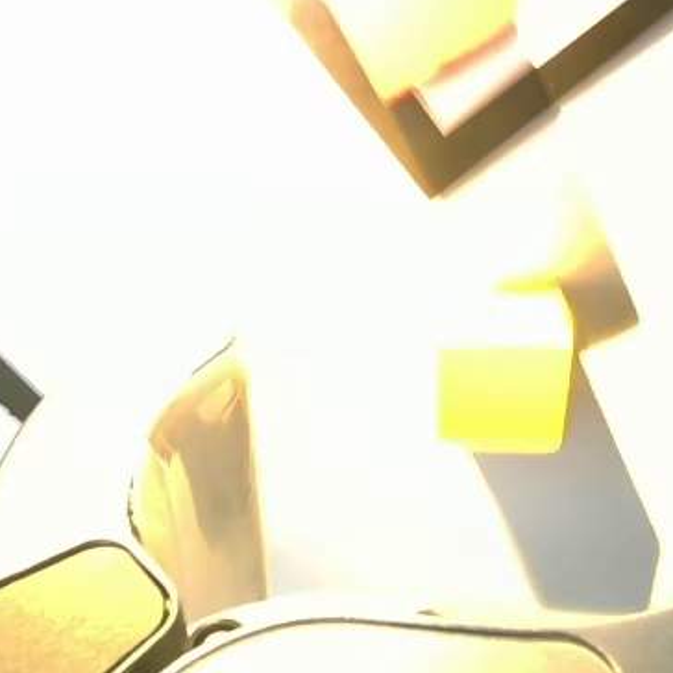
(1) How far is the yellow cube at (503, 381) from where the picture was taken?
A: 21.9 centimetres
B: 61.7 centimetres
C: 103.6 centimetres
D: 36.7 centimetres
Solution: A
